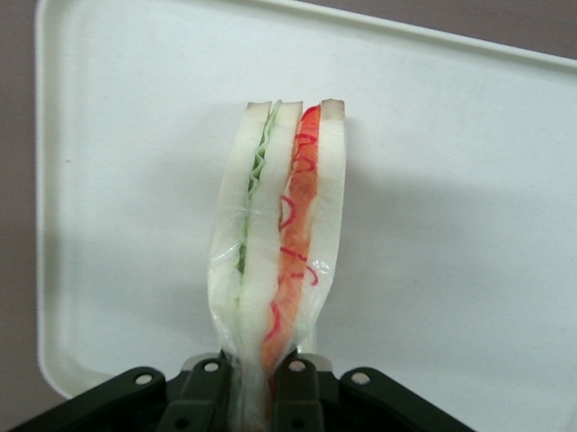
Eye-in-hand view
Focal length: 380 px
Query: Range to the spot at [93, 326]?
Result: Around 25.3 cm.
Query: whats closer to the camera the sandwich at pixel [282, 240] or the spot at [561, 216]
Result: The sandwich at pixel [282, 240].
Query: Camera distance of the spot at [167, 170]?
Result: Around 22.1 cm.
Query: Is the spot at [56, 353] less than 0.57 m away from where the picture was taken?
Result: Yes.
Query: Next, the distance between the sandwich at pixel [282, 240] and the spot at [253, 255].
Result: Around 1.1 cm.
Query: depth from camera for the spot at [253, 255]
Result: Around 13.3 cm.
